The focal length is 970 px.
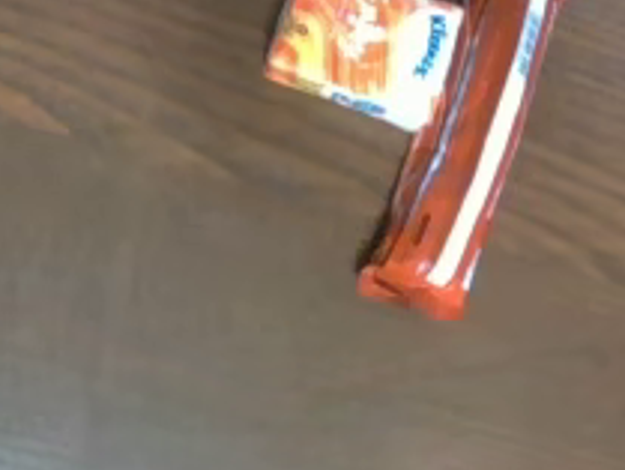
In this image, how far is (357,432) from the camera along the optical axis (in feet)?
1.41

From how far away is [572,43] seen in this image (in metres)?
0.47

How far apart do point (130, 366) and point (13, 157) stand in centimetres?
10.4

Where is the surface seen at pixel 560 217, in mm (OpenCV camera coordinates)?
(115, -8, 459)

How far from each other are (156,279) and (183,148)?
2.35 inches

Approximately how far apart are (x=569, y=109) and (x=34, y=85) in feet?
0.81

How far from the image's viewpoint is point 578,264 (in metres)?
0.46

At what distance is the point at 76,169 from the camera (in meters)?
0.42

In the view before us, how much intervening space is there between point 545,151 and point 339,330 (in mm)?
129

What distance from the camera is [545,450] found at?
0.44 metres

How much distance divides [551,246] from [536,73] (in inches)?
3.13

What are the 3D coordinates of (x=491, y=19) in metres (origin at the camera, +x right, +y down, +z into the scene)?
(0.079, -0.095, 0.442)

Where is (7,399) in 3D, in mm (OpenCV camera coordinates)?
(-130, 70, 406)

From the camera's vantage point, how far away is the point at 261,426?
42.3 cm

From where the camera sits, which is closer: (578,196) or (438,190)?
(438,190)

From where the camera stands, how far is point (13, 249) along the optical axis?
414 millimetres

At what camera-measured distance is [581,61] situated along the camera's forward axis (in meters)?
0.47

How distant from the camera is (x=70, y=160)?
16.67 inches

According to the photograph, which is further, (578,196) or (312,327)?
(578,196)

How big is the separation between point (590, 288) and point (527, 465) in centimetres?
8.7
